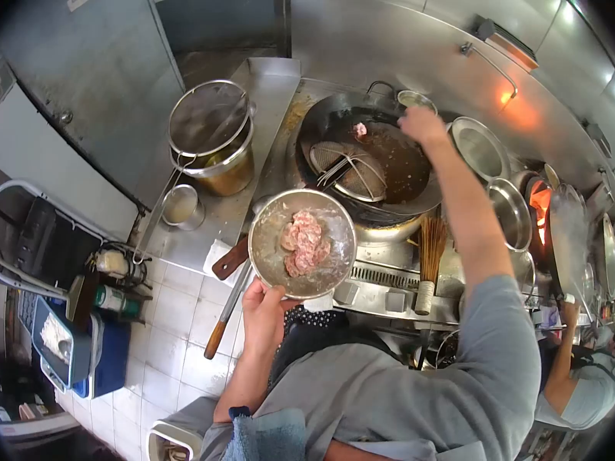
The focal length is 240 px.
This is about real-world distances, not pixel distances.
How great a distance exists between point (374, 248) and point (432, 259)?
18.8cm

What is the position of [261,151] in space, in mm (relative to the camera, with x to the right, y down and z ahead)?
(-151, -261, 738)

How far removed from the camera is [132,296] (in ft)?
3.818

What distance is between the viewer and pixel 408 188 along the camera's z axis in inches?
23.61

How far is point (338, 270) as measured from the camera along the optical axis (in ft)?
1.311

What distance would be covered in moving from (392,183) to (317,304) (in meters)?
0.373

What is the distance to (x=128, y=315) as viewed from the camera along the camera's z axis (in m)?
1.104

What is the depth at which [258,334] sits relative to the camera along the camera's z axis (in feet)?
1.026

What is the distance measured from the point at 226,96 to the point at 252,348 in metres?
0.624

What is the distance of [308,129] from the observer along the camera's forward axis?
580mm

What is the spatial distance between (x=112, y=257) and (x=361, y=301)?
1.190 metres

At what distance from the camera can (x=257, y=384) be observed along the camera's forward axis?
32.0 centimetres

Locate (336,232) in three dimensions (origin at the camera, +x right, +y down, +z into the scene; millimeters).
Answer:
(51, 4, 419)

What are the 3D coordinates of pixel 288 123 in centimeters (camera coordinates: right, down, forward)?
(-7.2, -41.1, 83.8)

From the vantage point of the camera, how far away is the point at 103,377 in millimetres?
724

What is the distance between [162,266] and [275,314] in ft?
4.335

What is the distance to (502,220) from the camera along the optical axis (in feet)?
1.902
